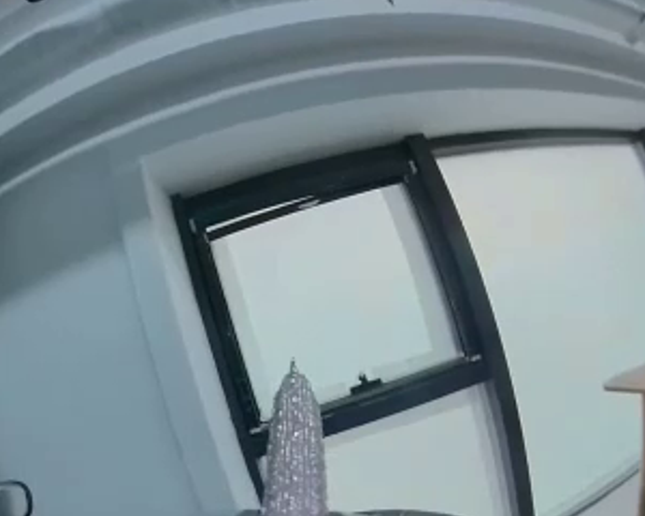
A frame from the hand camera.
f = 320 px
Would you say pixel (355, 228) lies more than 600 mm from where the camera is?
Yes.

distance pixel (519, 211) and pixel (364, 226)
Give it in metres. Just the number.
0.684

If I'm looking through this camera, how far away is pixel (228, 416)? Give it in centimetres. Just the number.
87.4

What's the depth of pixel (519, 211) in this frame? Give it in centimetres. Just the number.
131.1

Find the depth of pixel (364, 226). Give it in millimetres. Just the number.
1232

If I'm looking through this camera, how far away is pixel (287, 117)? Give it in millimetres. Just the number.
951

